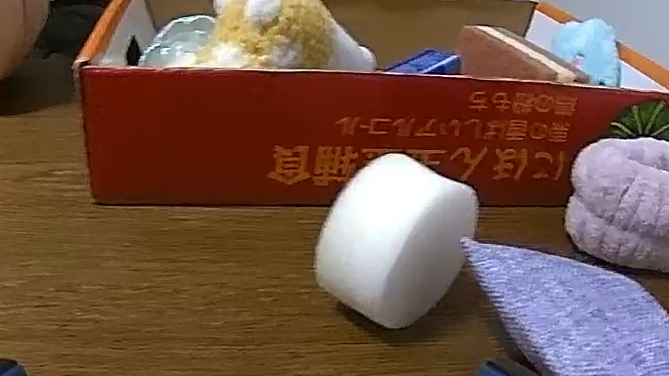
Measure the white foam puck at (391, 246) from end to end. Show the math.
Physical size ≈ 5.6 cm
Edges: (358, 313), (430, 170)
Size in the image = √((430 − 358)² + (313 − 170)²) = 160 px
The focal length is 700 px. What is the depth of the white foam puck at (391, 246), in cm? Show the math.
Depth = focal length × physical size ÷ size in the image = 700 × 5.6 ÷ 160 = 24.5 cm
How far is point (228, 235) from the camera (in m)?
0.317
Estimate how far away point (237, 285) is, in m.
0.282
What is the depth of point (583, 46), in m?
0.404
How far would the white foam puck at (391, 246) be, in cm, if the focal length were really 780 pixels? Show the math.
Depth = focal length × physical size ÷ size in the image = 780 × 5.6 ÷ 160 = 27.3 cm
